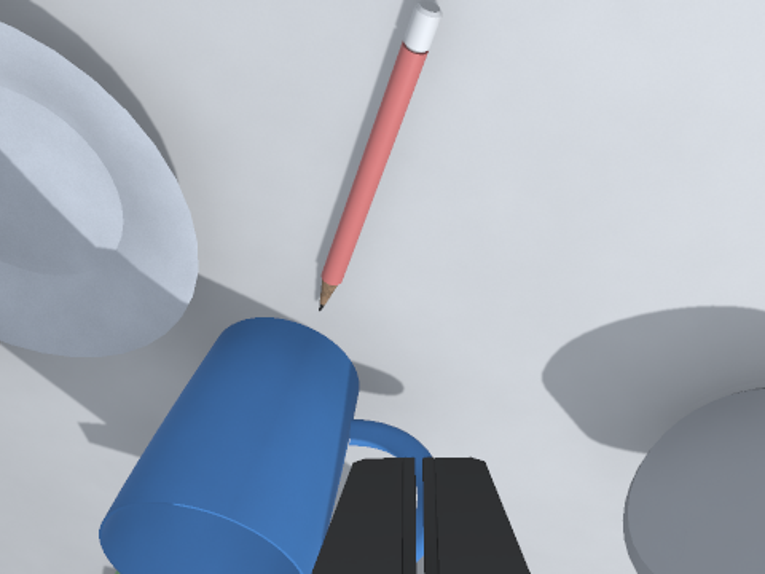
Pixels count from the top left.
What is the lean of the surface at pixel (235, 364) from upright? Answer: 5°.
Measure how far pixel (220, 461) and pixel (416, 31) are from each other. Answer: 14.4 centimetres.
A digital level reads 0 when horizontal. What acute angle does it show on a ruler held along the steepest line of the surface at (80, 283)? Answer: 28°.
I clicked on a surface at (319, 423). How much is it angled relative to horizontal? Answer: 86°.
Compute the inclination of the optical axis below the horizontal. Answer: 47°.
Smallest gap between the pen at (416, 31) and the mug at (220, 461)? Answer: 1.4 centimetres.
